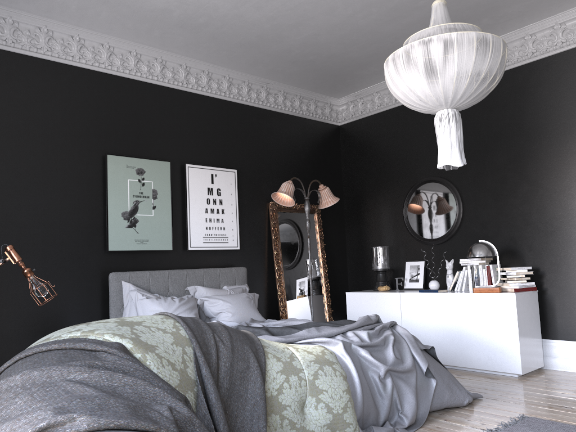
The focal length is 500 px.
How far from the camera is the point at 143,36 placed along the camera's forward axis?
558 centimetres

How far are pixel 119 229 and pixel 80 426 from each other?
5031 millimetres

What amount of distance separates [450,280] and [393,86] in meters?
3.53

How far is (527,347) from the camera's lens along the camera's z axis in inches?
209

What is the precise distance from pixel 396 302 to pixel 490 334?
126cm

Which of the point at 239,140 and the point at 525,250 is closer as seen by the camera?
the point at 525,250

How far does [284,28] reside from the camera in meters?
5.55

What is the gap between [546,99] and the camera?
568 centimetres

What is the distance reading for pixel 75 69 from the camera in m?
5.35

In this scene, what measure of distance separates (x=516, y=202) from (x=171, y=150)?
13.7 feet

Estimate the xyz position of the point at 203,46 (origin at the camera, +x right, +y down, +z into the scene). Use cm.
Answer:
(-99, -212, 588)

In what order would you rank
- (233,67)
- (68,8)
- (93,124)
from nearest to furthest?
(68,8) < (93,124) < (233,67)

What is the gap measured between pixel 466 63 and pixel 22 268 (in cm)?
373

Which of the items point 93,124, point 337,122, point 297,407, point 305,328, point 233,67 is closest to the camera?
point 297,407

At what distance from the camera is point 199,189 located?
20.3 ft

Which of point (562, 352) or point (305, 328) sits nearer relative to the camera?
point (305, 328)

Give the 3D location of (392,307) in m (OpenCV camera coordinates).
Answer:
(1.34, 1.06, 6.43)

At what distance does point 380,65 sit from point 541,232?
2946mm

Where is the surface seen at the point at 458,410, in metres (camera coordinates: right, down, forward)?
(1.43, 1.55, 4.18)

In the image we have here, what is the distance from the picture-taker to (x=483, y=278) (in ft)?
19.2

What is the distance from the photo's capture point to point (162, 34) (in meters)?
5.54

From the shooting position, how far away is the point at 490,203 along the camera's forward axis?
20.2 feet

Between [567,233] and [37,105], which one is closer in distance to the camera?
[37,105]
